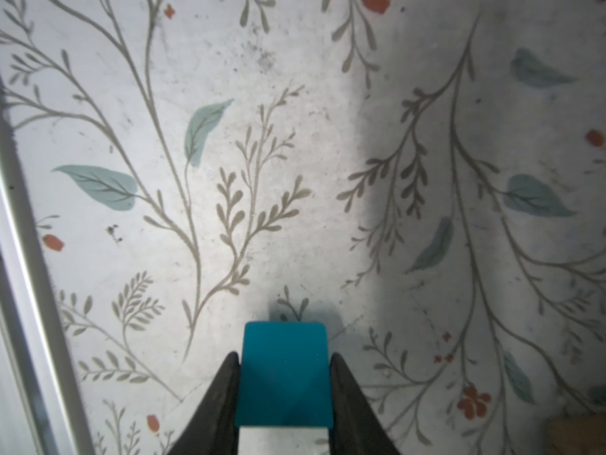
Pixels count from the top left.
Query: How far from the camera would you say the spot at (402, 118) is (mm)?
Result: around 103 mm
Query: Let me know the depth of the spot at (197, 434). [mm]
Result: around 60 mm
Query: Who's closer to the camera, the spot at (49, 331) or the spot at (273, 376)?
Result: the spot at (273, 376)
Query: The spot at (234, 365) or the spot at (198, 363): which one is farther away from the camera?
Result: the spot at (198, 363)
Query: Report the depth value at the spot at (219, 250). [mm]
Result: around 106 mm
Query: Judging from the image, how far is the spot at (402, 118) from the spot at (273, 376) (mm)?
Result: around 101 mm
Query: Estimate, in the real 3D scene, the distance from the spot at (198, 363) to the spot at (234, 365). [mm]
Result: around 39 mm
